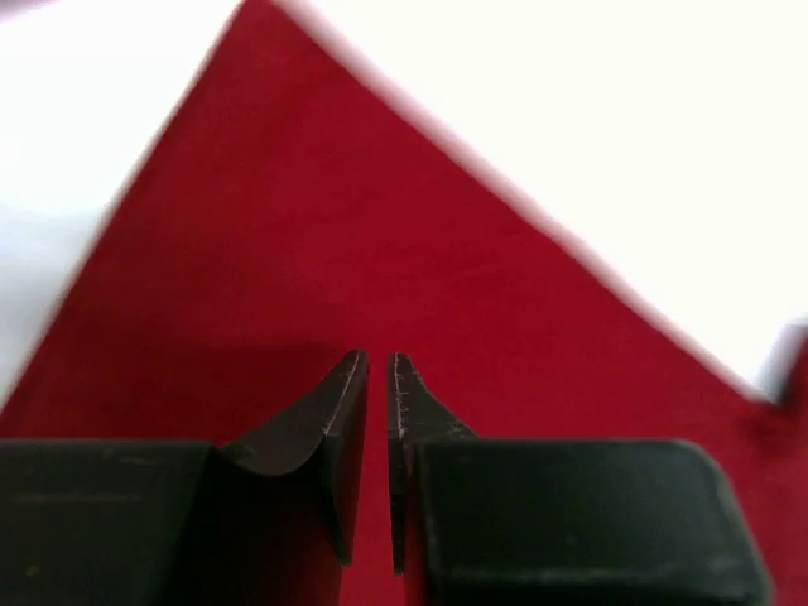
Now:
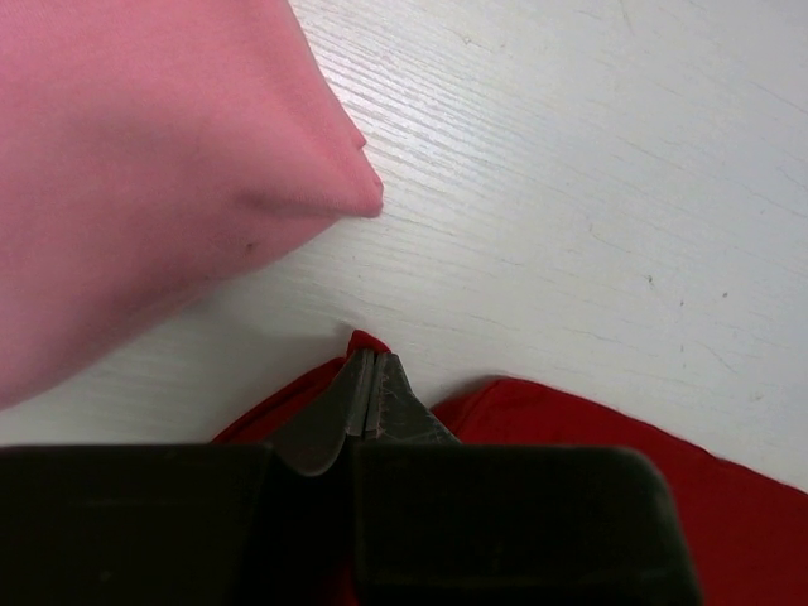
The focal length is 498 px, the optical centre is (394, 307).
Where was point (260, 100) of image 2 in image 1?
out of view
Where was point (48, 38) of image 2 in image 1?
out of view
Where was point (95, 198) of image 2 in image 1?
out of view
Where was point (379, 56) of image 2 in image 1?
out of view
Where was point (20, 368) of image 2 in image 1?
out of view
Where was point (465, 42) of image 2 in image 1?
out of view
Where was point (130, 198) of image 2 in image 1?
out of view
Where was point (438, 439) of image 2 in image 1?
on the gripper
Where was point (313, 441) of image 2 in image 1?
on the gripper
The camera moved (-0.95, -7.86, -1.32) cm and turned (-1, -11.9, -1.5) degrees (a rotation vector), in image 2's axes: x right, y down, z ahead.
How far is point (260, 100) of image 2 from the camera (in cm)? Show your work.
Same point in image 1: out of view, so can't triangulate
Depth by eye ≈ 10.7 cm
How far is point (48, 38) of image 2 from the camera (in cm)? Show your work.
Same point in image 1: out of view, so can't triangulate
Depth by eye ≈ 9.3 cm
